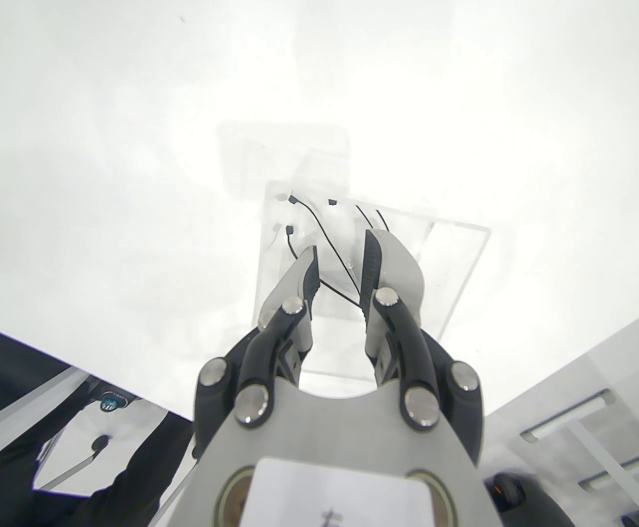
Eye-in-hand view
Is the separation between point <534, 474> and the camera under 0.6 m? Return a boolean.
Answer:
False
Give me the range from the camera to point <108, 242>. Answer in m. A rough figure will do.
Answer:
Roughly 0.14 m.
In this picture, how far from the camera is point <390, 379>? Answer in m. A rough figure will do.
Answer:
Roughly 0.07 m.
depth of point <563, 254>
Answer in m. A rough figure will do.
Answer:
Roughly 0.15 m.
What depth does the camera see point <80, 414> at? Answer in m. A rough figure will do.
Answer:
Roughly 1.12 m.
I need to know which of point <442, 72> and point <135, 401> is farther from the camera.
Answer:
Point <135, 401>.
